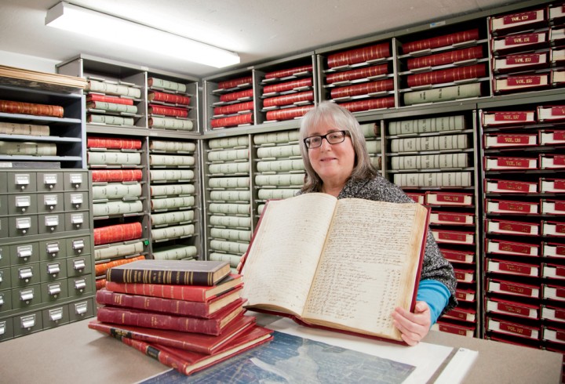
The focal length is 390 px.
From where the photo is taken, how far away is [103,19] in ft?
10.6

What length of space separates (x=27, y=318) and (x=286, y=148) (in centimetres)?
309

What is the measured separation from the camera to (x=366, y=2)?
3232mm

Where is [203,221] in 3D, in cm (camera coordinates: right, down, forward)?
(-113, 42, 557)

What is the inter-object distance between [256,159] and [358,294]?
4.14 metres

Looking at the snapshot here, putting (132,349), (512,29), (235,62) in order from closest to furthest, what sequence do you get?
(132,349) < (512,29) < (235,62)

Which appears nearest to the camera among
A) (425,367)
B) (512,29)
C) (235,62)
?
(425,367)

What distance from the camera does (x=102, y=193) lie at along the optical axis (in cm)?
437

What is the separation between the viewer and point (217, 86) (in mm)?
5699

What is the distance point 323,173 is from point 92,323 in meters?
1.00

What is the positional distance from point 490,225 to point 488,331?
3.13 ft

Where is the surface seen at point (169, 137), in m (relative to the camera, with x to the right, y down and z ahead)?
(-1.50, -0.73, 5.16)

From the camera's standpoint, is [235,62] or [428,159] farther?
[235,62]

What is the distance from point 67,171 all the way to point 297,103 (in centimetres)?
257

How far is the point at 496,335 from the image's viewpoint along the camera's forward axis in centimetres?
347

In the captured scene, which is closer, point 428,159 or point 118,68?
point 428,159

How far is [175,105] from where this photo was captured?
5273 millimetres

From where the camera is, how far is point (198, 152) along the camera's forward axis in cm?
557

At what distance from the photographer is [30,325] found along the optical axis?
331cm

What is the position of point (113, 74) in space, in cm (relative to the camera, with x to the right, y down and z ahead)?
(-217, -151, 498)

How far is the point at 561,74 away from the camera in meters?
3.10

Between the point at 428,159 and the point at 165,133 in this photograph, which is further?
the point at 165,133

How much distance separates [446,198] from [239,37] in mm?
2600
